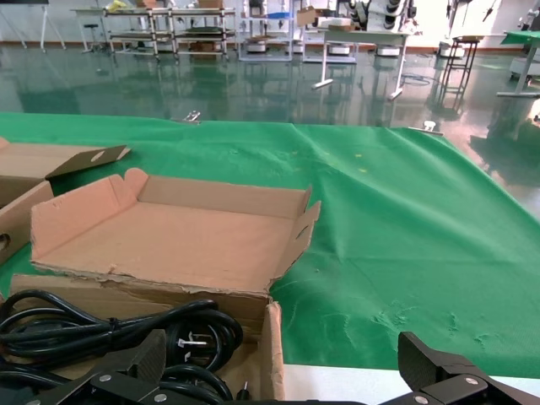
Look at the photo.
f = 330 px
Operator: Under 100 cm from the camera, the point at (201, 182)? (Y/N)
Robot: Y
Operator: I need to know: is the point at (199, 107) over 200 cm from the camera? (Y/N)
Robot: Y
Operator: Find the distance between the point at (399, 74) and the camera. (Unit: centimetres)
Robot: 318.2 cm
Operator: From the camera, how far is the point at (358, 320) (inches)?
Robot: 11.0 in
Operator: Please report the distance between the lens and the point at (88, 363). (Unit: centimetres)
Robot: 24.8 cm
